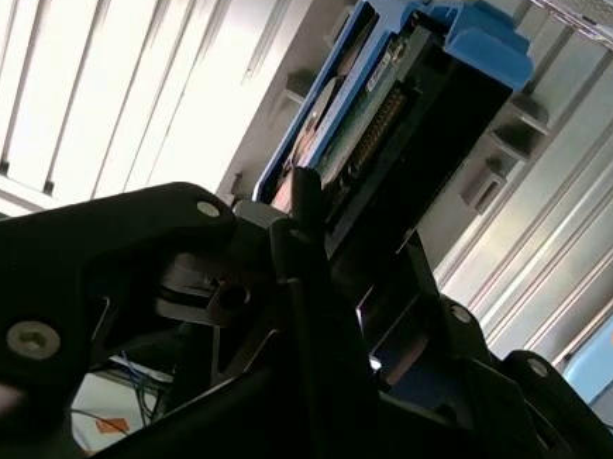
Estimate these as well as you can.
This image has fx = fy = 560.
How far is point 119,389 from where the picture was taken? Estimated at 1.469 m.
How far is point 447,420 from where the picture was taken? Estimated at 0.093 m.
How far is point 334,330 from where the picture was taken? Estimated at 0.092 m.
